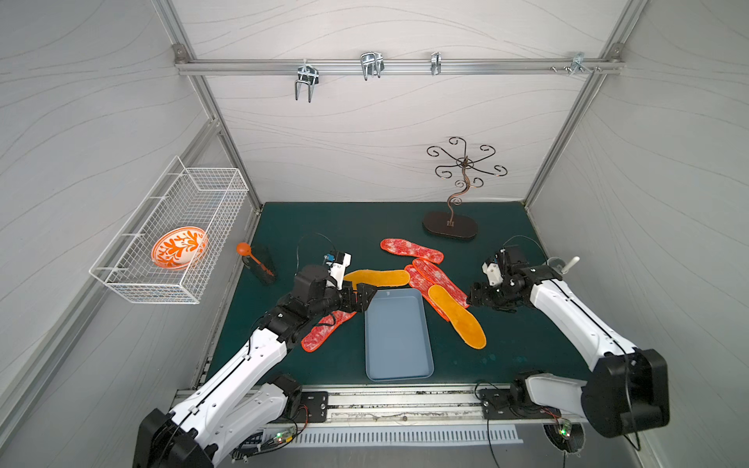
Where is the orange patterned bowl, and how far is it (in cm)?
(178, 248), 67.5 cm
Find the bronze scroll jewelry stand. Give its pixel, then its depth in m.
(444, 223), 1.154 m
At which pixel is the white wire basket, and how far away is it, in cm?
(168, 252), 65.8 cm
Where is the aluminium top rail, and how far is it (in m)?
(183, 67), 0.790 m
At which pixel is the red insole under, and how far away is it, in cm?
(416, 281), 99.5 cm
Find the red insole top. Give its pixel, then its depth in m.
(394, 246), 1.092 m
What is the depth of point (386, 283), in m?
0.992
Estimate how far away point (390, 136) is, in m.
1.041
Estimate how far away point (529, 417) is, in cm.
73.7
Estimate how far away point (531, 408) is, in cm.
69.5
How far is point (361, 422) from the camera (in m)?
0.737
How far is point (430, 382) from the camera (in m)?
0.787
